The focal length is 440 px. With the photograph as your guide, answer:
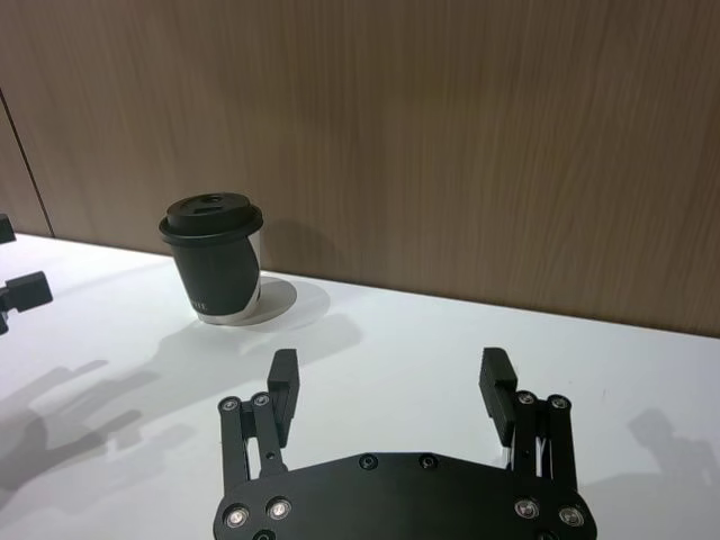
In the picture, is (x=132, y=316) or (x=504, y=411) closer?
(x=504, y=411)

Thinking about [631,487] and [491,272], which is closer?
[631,487]

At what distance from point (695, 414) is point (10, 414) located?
49.3 cm

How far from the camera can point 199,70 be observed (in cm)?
42.2

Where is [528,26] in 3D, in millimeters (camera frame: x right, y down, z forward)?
(122, -179, 321)

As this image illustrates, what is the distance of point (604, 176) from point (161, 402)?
0.386 m

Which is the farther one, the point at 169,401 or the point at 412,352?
the point at 412,352

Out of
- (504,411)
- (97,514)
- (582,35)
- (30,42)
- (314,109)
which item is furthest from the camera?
(30,42)

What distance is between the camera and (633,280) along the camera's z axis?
15.05 inches

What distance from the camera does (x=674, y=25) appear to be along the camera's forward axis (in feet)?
0.964

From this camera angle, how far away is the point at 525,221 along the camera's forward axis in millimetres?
389

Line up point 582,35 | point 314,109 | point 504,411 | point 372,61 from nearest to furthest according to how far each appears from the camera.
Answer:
point 504,411 < point 582,35 < point 372,61 < point 314,109

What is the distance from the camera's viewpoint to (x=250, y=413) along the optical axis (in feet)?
0.488

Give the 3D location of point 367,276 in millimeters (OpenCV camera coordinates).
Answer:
(5, 6, 471)

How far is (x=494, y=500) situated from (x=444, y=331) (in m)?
0.300

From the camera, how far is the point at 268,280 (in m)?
0.487

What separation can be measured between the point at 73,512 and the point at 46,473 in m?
0.041

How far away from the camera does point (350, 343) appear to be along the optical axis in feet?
1.268

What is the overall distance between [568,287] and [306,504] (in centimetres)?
36.4

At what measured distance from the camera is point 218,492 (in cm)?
26.2

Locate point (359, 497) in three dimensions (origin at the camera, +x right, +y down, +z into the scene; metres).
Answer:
(-0.001, 0.055, 0.106)

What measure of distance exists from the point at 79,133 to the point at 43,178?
10.5cm

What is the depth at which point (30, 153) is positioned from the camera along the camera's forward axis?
1.795 feet
